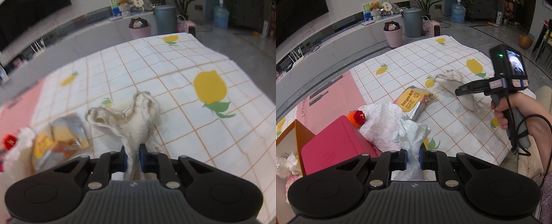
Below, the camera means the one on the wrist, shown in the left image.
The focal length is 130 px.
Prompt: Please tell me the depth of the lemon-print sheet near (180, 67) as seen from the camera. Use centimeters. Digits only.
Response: 25.9

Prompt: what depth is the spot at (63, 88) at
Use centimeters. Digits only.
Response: 29.2

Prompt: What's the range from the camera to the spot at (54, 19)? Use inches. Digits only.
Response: 42.2

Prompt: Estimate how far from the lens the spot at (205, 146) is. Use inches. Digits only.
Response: 5.9

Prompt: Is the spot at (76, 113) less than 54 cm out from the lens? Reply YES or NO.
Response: YES

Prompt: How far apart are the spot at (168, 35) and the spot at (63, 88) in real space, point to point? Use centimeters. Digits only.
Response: 35.3

